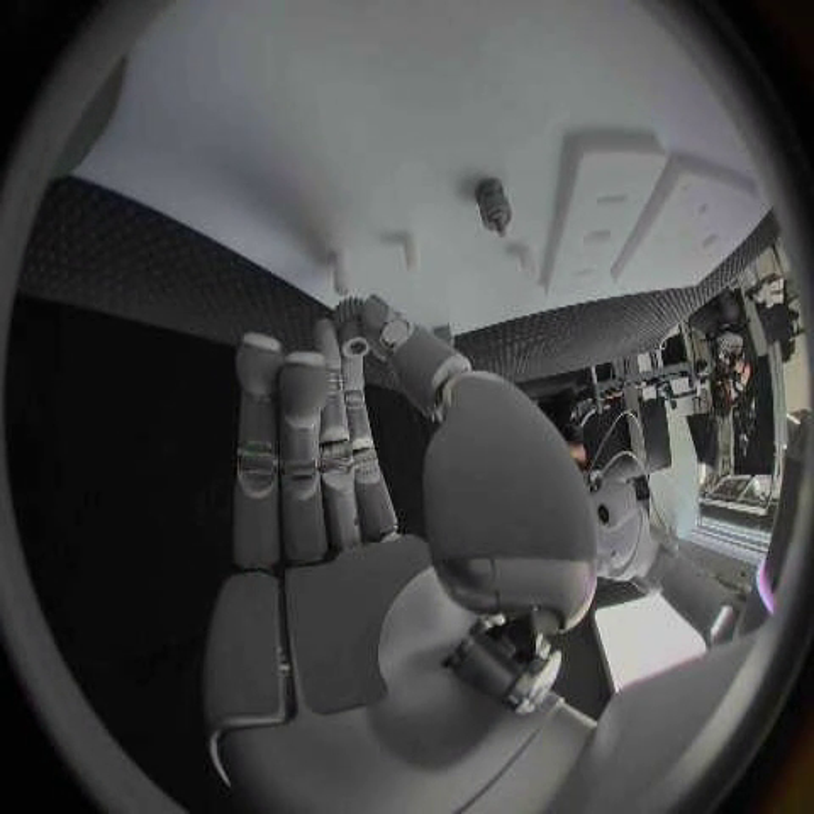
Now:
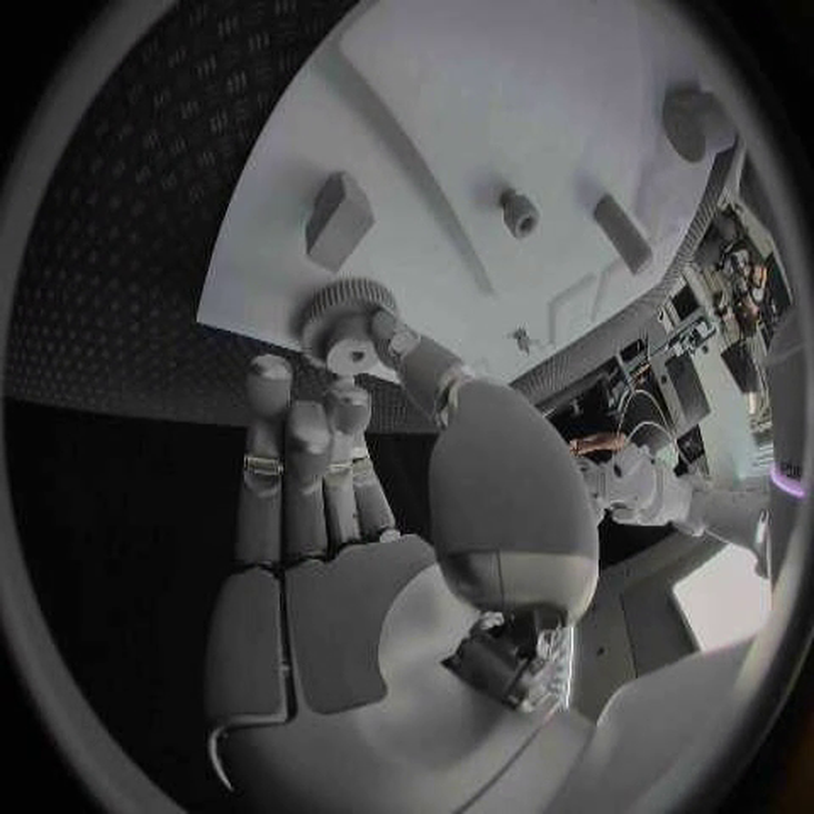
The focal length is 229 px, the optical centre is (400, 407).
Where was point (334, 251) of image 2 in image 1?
moved
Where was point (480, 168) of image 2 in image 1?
moved
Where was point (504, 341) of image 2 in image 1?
[452, 202]
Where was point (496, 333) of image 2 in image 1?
[427, 153]
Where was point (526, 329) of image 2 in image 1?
[505, 196]
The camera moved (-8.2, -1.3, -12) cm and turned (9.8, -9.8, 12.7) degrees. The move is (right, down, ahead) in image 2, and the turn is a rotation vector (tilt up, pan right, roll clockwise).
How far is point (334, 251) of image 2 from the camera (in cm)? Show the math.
Match in image 1: it moved, so can't triangulate
Depth by eye ≈ 6.5 cm
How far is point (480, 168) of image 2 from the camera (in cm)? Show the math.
Match in image 1: it moved, so can't triangulate
Depth by eye ≈ 6.4 cm
